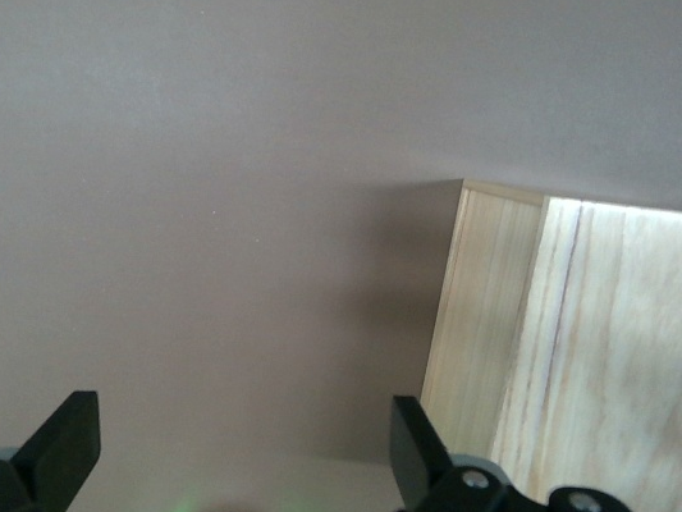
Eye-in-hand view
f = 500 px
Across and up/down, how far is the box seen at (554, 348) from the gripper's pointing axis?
Aligning the claw with the box seen at (554, 348) in the tool frame takes 26.0 cm right and 6.2 cm down.
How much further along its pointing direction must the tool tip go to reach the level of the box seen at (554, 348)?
Close to 27.4 cm.
